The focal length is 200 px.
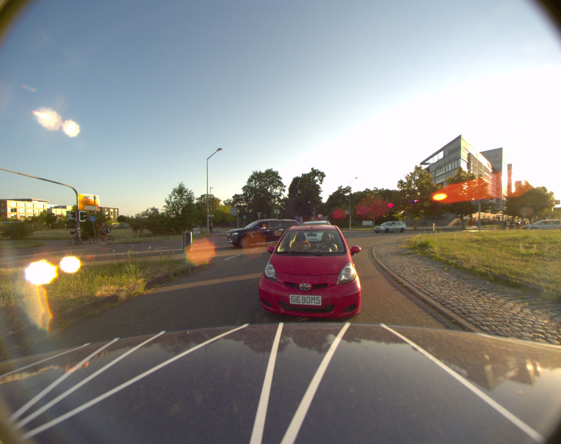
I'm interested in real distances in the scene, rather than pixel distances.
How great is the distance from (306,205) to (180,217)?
104 ft

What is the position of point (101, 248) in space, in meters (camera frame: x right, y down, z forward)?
(-14.75, 1.95, 16.15)

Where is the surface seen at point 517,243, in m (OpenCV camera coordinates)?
(11.78, 0.95, 9.83)

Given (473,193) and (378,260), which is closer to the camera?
(378,260)

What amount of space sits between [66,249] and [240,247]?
52.0 feet

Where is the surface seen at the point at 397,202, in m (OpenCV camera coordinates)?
(24.35, -4.65, 41.57)

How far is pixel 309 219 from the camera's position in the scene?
53595 mm

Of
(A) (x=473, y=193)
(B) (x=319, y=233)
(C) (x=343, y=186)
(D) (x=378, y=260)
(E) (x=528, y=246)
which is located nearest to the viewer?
(B) (x=319, y=233)

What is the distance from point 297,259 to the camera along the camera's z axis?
465cm

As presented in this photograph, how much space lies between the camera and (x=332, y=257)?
3962 mm

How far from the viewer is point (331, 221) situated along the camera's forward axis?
2279 inches

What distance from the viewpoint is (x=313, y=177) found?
50532mm

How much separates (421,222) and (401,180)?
2763 cm

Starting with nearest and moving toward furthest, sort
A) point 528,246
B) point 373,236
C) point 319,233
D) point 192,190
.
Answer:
point 319,233 → point 528,246 → point 373,236 → point 192,190

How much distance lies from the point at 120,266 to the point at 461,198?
5281 centimetres

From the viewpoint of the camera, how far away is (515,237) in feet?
39.0

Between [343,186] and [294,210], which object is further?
[343,186]

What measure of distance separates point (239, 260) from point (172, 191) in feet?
83.4

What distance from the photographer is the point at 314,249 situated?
5.45 meters

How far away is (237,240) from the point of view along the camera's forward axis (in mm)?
11920

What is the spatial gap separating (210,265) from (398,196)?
43.2 m

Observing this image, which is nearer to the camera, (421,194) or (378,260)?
(378,260)

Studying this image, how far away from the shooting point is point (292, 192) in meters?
55.3
